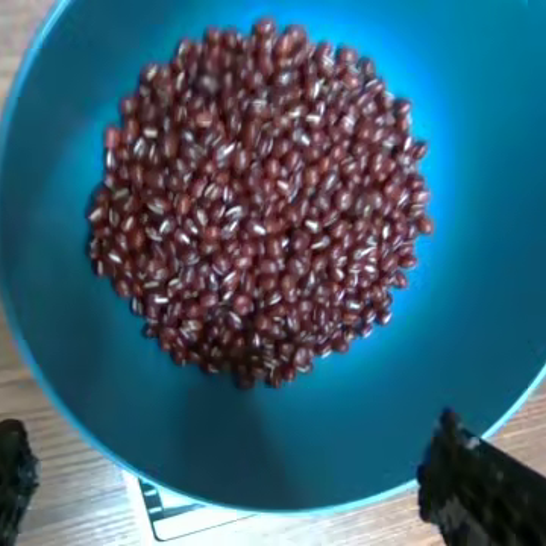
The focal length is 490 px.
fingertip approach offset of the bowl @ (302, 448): 6.6cm
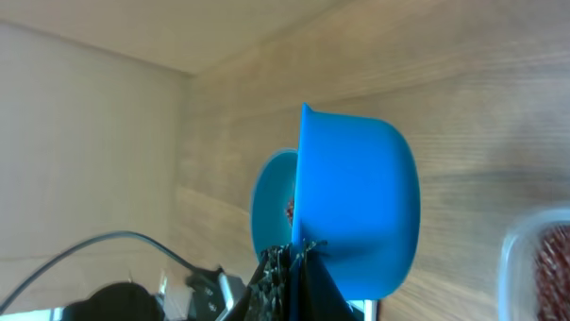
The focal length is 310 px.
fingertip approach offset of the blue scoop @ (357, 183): 1.5cm
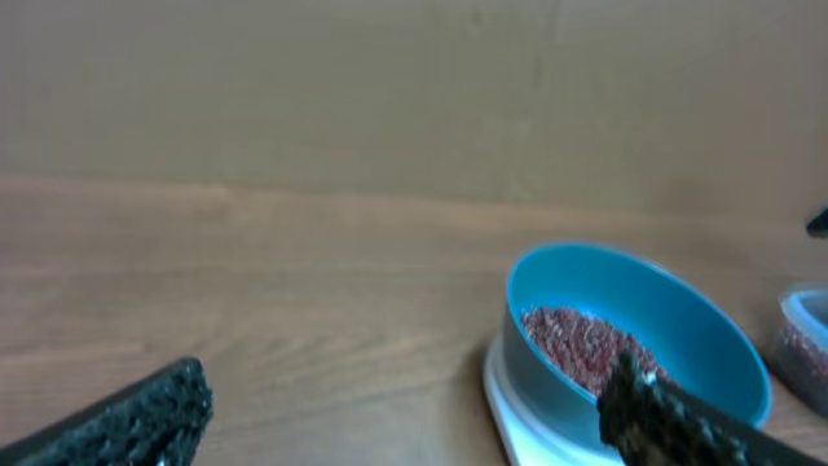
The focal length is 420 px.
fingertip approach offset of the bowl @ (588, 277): 23.6cm
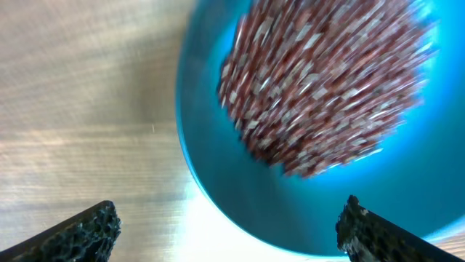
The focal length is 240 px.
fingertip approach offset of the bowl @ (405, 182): 4.6cm
